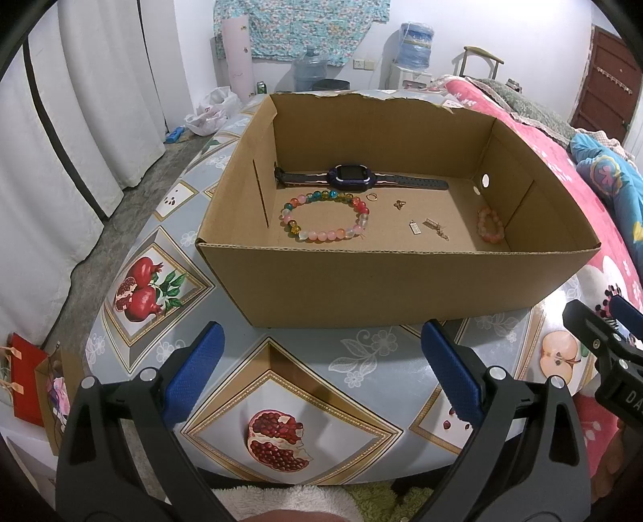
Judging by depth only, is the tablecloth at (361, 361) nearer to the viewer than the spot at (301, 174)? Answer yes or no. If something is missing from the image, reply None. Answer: Yes.
